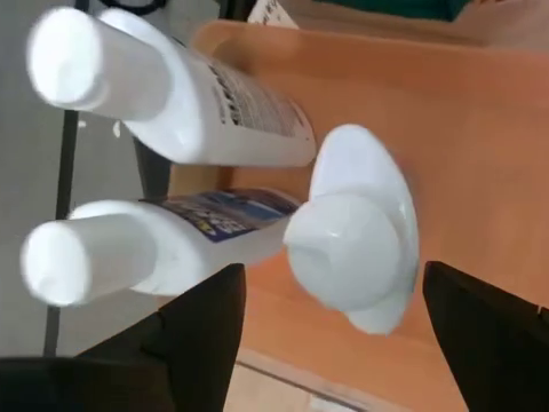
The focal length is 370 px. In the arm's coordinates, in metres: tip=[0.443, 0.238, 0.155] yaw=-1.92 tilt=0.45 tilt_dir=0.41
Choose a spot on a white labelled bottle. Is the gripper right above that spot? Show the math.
White labelled bottle: at (345, 248)
Where the gripper would land: (331, 274)
Error right in the picture: about 0.005 m
Error up in the picture: about 0.008 m
Picture right, in the arm's axes = (cos(yaw), sin(yaw)) = (cos(-1.92), sin(-1.92)) = (-0.342, -0.940)
Picture up, in the arm's axes = (-sin(yaw), cos(yaw)) = (0.940, -0.342)
Move = error right * picture right + error up * picture up = 0.005 * (-0.342, -0.940) + 0.008 * (0.940, -0.342) = (0.006, -0.007) m
Target = tip + move = (0.443, 0.238) + (0.006, -0.007) = (0.449, 0.231) m
Length of the move = sqrt(0.006^2 + (-0.007)^2) = 0.009 m
Lined up (within 0.02 m)? 0.009 < 0.02, so yes
